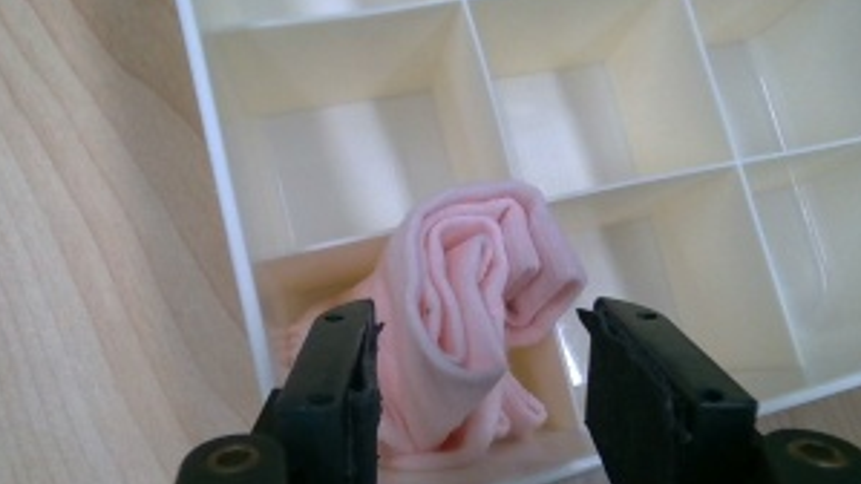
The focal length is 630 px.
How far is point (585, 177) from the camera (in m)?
0.212
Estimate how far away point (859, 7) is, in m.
0.189
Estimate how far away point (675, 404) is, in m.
0.073
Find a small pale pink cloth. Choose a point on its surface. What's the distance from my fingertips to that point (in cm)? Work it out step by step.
Where the fingertips would meet: at (480, 341), depth ~ 11.2 cm
Small pale pink cloth: at (470, 286), depth ~ 13.7 cm
Ahead = object depth - fingertip depth = 13.7 - 11.2 = 2.5 cm
Right of the fingertips ~ 0.0 cm
Down from the fingertips ~ -1.1 cm
Straight-line distance = sqrt(ahead**2 + right**2 + down**2) = sqrt(2.5**2 + 0.0**2 + (-1.1)**2) = 2.7 cm
